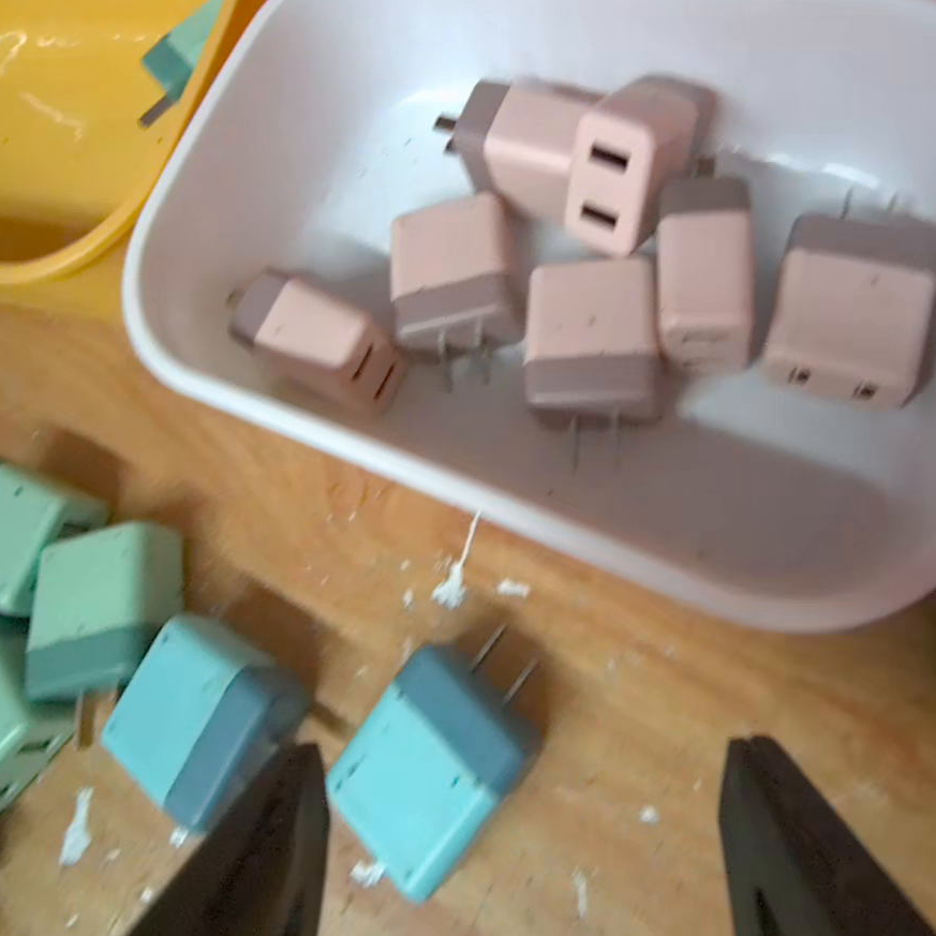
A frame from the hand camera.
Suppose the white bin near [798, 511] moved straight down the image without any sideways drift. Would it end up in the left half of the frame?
no
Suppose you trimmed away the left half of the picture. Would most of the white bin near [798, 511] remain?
yes
